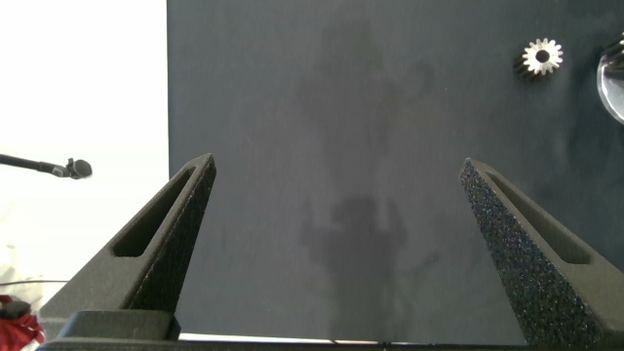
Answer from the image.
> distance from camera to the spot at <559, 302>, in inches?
It's roughly 2.9in from the lens.
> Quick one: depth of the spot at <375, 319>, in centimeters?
Roughly 40.4cm.
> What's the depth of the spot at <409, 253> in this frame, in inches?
It's roughly 15.8in from the lens.
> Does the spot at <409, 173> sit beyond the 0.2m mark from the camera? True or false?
True
